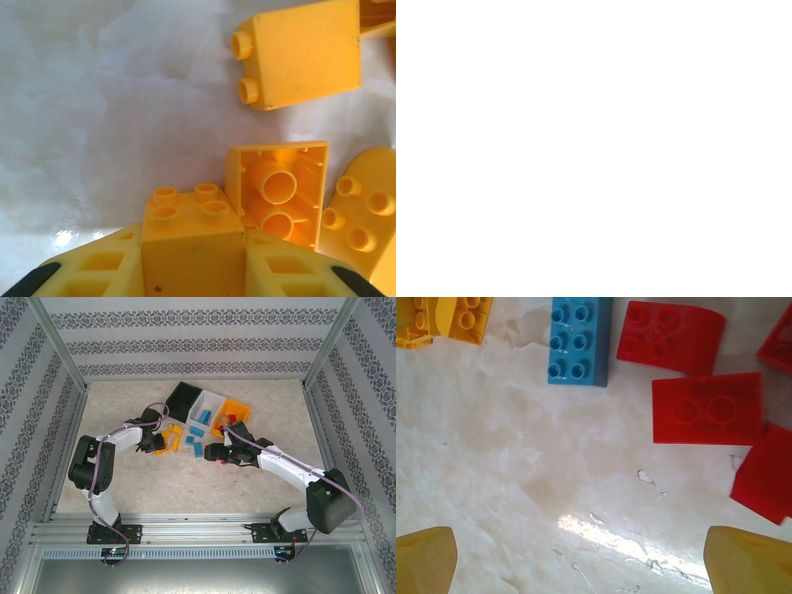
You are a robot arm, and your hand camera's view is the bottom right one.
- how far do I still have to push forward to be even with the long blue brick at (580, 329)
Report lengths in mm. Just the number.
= 116
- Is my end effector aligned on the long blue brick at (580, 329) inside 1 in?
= no
